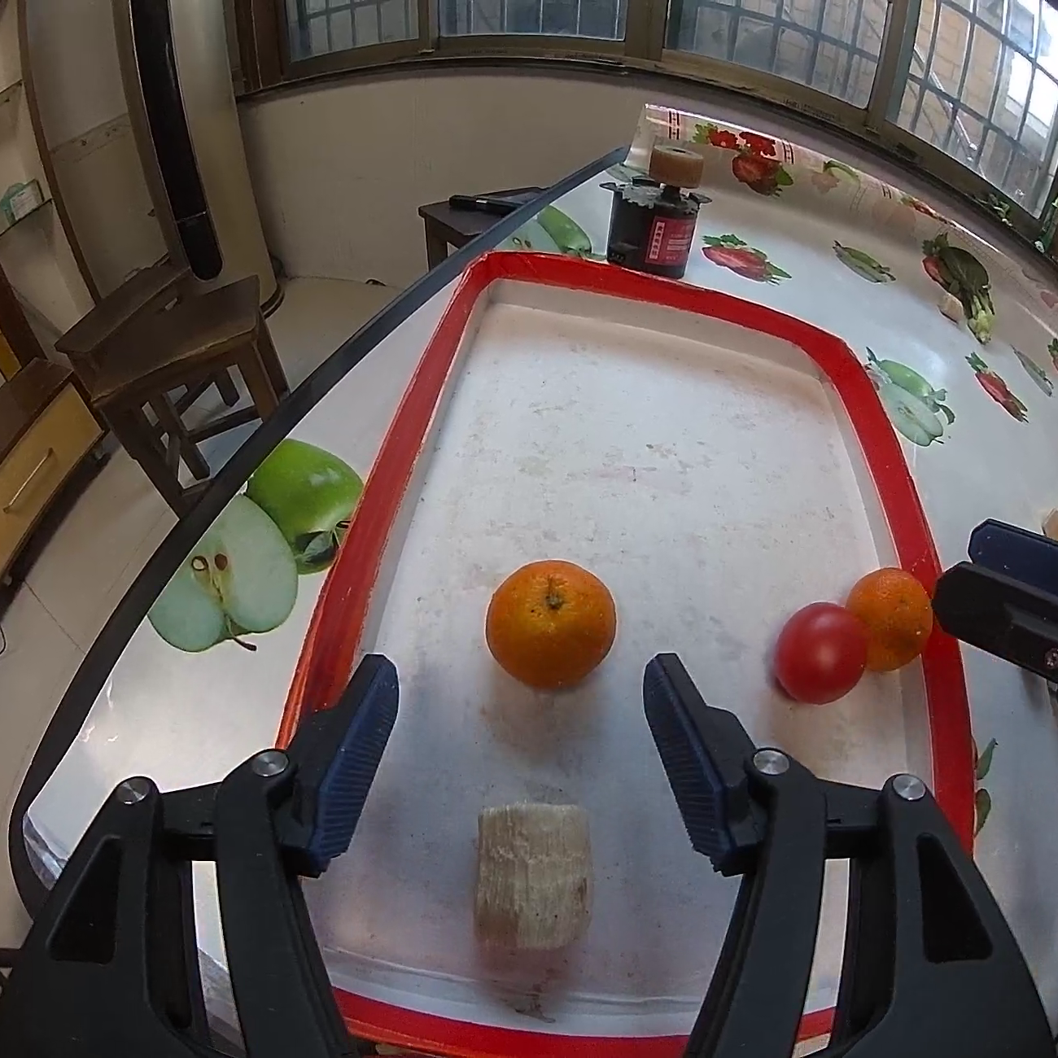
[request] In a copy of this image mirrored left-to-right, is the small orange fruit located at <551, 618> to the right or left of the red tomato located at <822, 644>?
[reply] Right.
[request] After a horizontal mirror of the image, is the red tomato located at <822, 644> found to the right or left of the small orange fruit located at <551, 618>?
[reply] Left.
